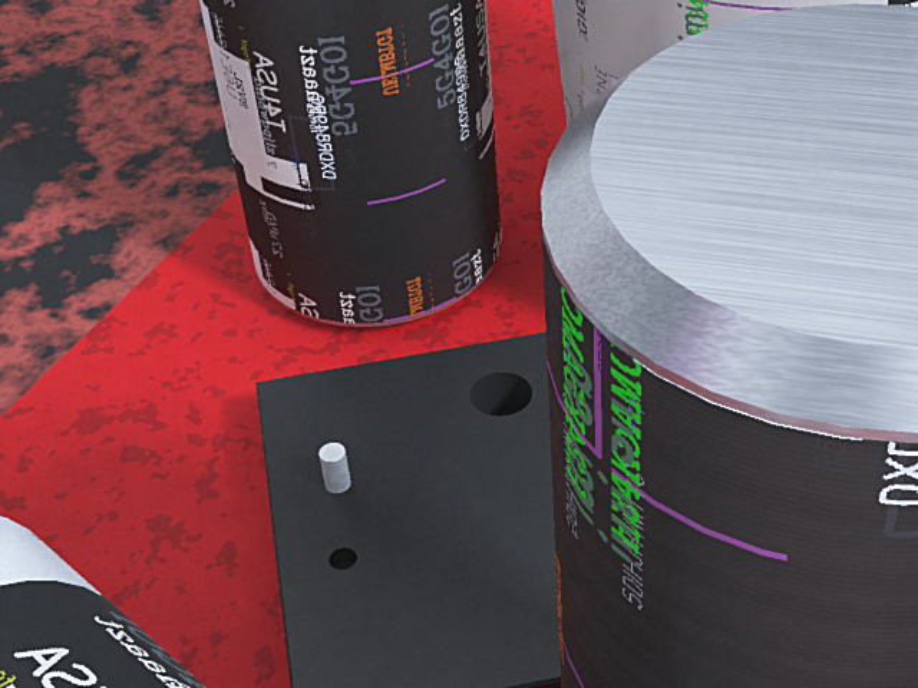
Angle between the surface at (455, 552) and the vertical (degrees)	90°
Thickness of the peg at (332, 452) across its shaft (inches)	0.2 inches
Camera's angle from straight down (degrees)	48°
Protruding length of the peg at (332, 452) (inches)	0.3 inches
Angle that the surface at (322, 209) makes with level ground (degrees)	90°
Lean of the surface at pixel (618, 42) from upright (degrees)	4°
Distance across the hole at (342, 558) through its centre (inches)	0.2 inches
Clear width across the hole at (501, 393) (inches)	0.5 inches
